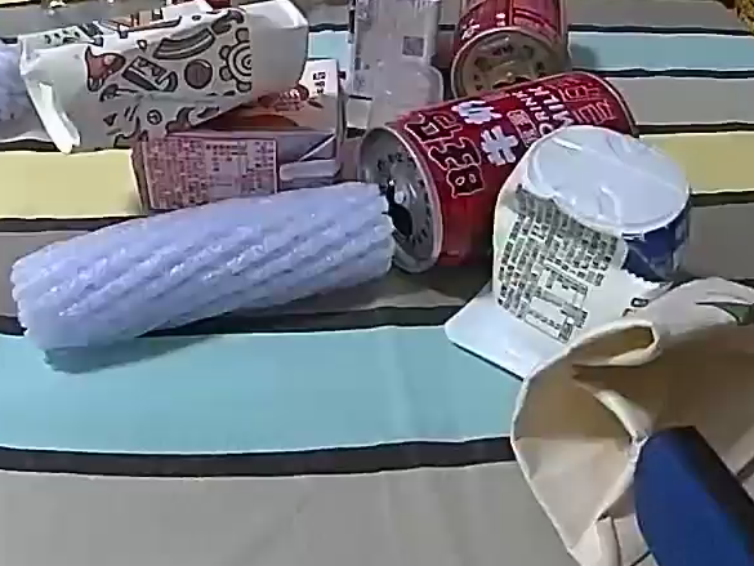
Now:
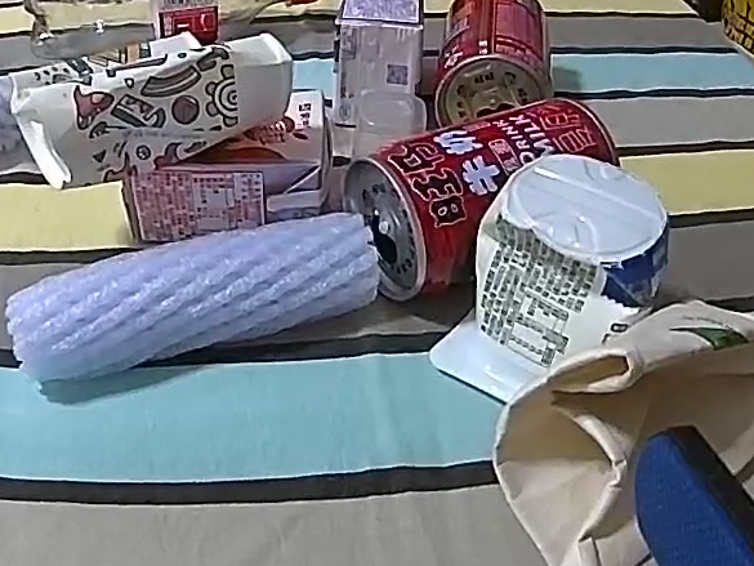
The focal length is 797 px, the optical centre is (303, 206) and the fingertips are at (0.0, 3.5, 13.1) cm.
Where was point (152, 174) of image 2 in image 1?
[164, 140]
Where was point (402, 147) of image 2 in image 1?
[420, 115]
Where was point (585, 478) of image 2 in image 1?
[604, 456]
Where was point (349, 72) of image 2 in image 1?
[365, 44]
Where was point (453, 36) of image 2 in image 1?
[469, 9]
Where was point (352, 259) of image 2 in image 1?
[367, 230]
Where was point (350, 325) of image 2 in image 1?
[363, 297]
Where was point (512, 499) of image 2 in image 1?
[529, 477]
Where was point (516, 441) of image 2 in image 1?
[534, 417]
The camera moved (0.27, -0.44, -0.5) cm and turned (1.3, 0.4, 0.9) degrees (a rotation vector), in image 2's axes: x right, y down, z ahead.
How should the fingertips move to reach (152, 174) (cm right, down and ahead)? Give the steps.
Match in image 1: (164, 140)
Lens distortion: small
Without the rotation = (164, 140) rotated by (-1.3, -0.4, -0.9) degrees = (158, 160)
Parallax in y = 160 - 174 = -14 px
Pixels from centre = 160 - 206 = -46 px
Depth = (focal length * move down - pixels from centre * move ahead) / parallax = (797 * (-0.44) - (-46) * (-0.5)) / (-14) = (-350.68 - 23) / (-14) = -373.68 / (-14) = 26.7 cm
Right of the camera = (x - centre x) * depth / focal length = (152 - 303) * 26.7 / 797 = -5.1 cm
Down from the camera = (y - centre y) * depth / focal length = (174 - 206) * 26.7 / 797 = -1.1 cm
From the fingertips = (right, down, depth) - fingertips = (-5.1, -1.1, 26.7) - (0.0, 3.5, 13.1) = (-5.1, -4.6, 13.6) cm
Is that point where the fingertips would close? no
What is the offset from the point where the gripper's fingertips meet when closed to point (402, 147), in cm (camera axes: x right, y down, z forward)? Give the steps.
Match in image 1: (420, 115)
Lens distortion: too large to triangulate
Depth ~ 24.5 cm
Right of the camera = (x - centre x) * depth / focal length = (402 - 303) * 24.5 / 797 = 3.0 cm
Down from the camera = (y - centre y) * depth / focal length = (147 - 206) * 24.5 / 797 = -1.8 cm
From the fingertips = (right, down, depth) - fingertips = (3.0, -1.8, 24.5) - (0.0, 3.5, 13.1) = (3.0, -5.3, 11.4) cm
Is that point where the fingertips would close? no
